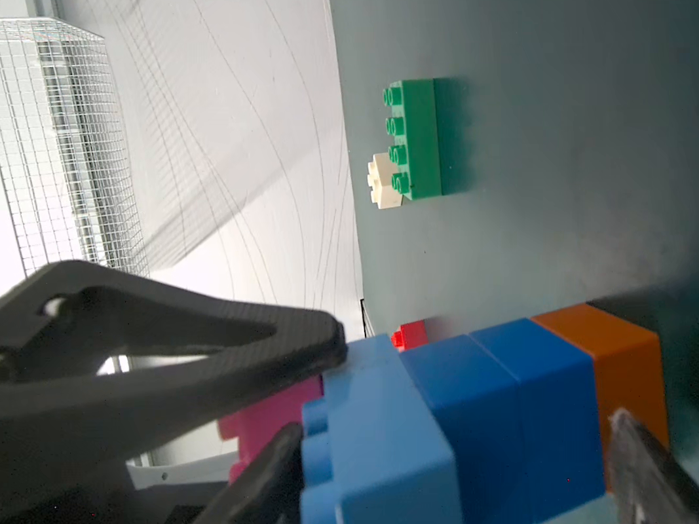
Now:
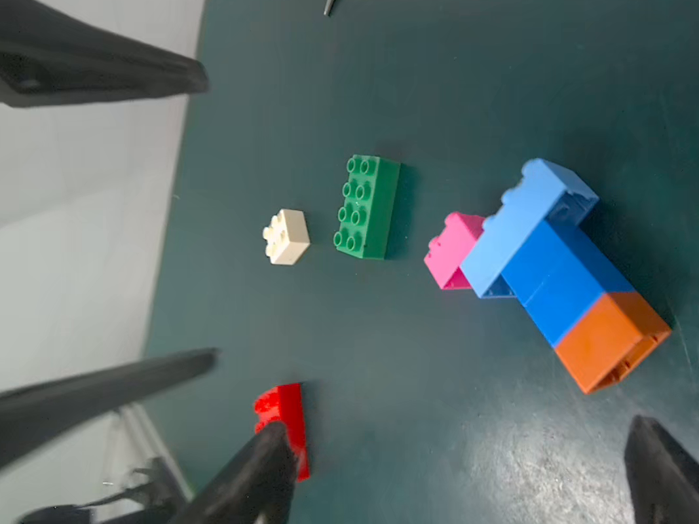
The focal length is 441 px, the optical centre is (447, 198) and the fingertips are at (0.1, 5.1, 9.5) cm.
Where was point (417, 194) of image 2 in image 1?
[466, 109]
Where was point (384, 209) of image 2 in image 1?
[426, 138]
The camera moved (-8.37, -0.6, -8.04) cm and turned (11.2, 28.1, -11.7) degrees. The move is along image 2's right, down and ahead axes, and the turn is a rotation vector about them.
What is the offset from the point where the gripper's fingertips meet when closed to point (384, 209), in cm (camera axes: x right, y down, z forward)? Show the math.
Same point in image 1: (426, 138)
Lens distortion: small
Corrected for the turn = (426, 138) rotated by (-11.2, -28.1, 11.7) degrees = (192, 195)
Shift in x = 192 - 384 = -192 px
Pixels from centre = 192 - 447 = -255 px
Depth = (focal length × move right - pixels from centre × move ahead) / shift = (441 × (-8.37) - (-255) × (-8.04)) / (-192) = (-3691.17 - 2050.2) / (-192) = -5741.37 / (-192) = 29.9 cm
Right of the camera = (x - centre x) × depth / focal length = (384 - 447) × 29.9 / 441 = -4.3 cm
Down from the camera = (y - centre y) × depth / focal length = (209 - 198) × 29.9 / 441 = 0.7 cm
From the fingertips = (right, down, depth) - fingertips = (-4.3, 0.7, 29.9) - (0.1, 5.1, 9.5) = (-4.4, -4.4, 20.4) cm
If I closed now, would that point be between the fingertips? no
